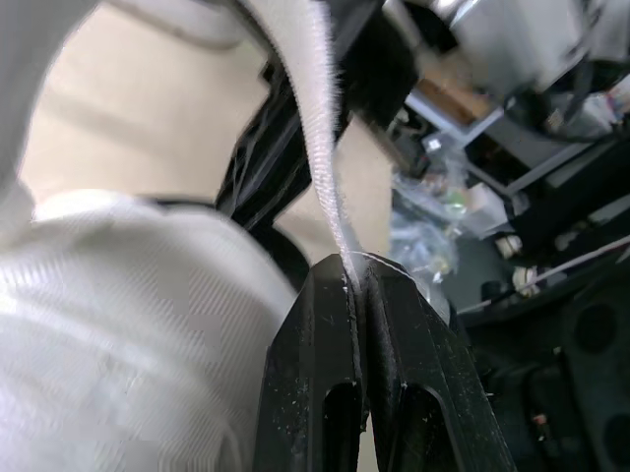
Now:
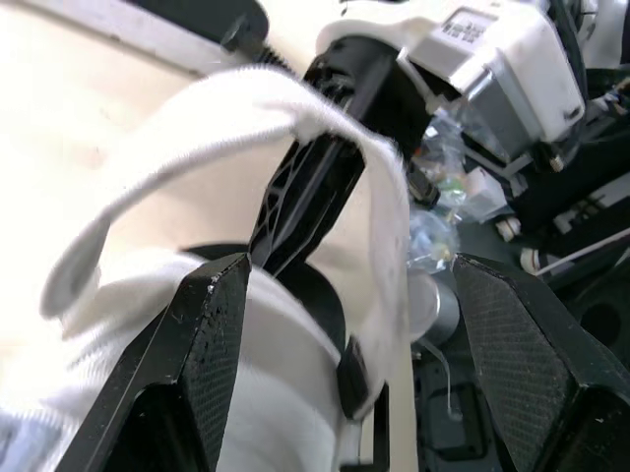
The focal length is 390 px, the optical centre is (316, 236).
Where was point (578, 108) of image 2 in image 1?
[575, 48]
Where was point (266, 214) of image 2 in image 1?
[234, 168]
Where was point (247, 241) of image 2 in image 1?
[214, 196]
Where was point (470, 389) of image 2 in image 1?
hidden
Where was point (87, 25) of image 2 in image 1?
out of view
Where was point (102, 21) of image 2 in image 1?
out of view
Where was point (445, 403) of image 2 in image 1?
hidden
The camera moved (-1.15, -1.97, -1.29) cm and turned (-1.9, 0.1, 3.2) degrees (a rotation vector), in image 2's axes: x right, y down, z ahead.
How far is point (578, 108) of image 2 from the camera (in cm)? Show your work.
Same point in image 1: (575, 48)
Lens distortion: small
With the camera's turn undone = (575, 48) rotated by (1.9, -0.1, -3.2) degrees = (567, 18)
Disparity in y = 18 - 108 = -90 px
Pixels from centre = 18 - 236 = -218 px
Depth = (focal length × move down - pixels from centre × move ahead) / disparity = (390 × (-1.97) - (-218) × (-1.29)) / (-90) = (-768.3 - 281.22) / (-90) = -1049.52 / (-90) = 11.7 cm
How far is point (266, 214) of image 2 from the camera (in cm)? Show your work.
Same point in image 1: (234, 168)
Lens distortion: small
With the camera's turn undone = (234, 168) rotated by (1.9, -0.1, -3.2) degrees = (229, 159)
Disparity in y = 159 - 214 = -55 px
Pixels from centre = 159 - 236 = -77 px
Depth = (focal length × move down - pixels from centre × move ahead) / disparity = (390 × (-1.97) - (-77) × (-1.29)) / (-55) = (-768.3 - 99.33) / (-55) = -867.63 / (-55) = 15.8 cm
